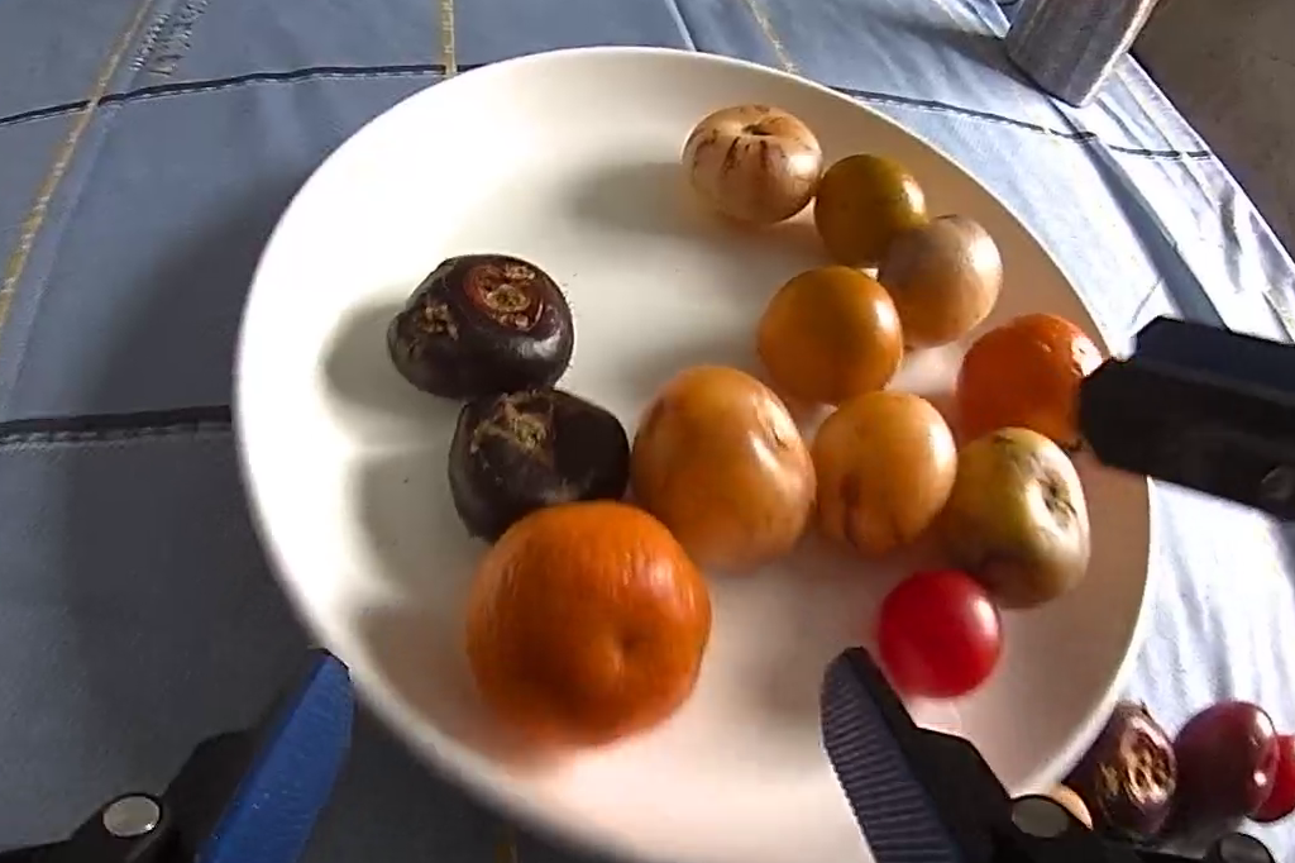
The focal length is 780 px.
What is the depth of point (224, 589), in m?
0.174
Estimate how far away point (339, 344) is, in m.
0.191
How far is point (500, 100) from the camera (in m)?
0.228
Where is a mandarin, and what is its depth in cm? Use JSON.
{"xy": [587, 614], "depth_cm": 13.0}
